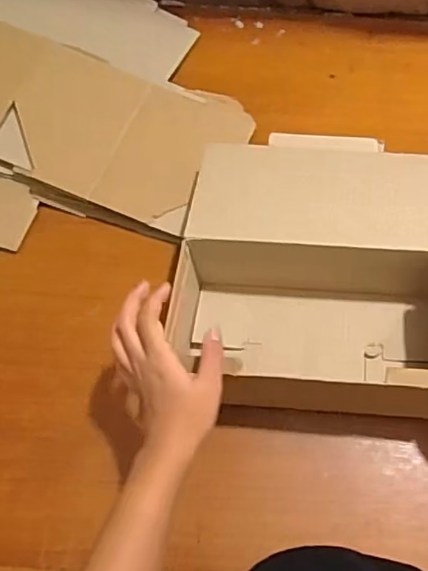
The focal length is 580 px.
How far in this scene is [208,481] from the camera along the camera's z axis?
56.5 cm

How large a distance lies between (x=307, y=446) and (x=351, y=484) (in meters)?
0.06

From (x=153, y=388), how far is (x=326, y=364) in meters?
0.21

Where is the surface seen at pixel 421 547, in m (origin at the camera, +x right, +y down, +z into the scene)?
(0.197, 0.248, 0.516)

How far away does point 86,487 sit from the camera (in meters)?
0.60

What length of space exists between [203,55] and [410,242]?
41.6 cm

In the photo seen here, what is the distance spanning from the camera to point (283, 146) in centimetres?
64.0

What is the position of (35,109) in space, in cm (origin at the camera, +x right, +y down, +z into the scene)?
(-20.2, -20.6, 73.5)

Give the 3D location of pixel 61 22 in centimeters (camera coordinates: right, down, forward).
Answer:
(-18.8, -33.8, 80.3)

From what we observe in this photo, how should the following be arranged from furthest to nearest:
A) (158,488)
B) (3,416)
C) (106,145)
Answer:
1. (106,145)
2. (3,416)
3. (158,488)

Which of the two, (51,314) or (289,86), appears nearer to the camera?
(51,314)

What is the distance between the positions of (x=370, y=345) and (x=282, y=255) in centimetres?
15.0

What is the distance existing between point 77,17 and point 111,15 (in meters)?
0.04

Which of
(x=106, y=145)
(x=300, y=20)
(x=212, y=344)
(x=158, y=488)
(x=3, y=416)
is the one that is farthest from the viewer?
(x=300, y=20)

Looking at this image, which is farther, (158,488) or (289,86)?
(289,86)

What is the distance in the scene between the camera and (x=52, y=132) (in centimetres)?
73.0

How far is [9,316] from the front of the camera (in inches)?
27.18

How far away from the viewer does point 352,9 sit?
80.2 cm

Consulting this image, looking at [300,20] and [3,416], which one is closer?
[3,416]

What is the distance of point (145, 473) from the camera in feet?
1.46

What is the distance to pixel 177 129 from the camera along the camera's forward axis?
0.72 metres

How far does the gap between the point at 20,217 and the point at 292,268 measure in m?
0.32

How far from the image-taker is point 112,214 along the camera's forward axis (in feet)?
2.30
